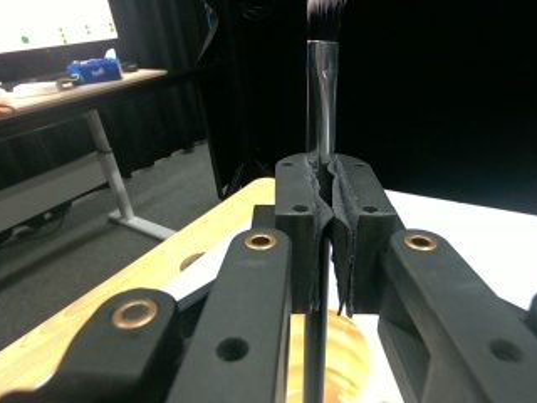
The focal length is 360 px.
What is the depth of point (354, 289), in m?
0.087
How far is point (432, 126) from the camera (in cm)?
82.4
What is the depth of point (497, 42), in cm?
69.3
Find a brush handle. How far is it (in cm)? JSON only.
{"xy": [323, 49], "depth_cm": 10.0}
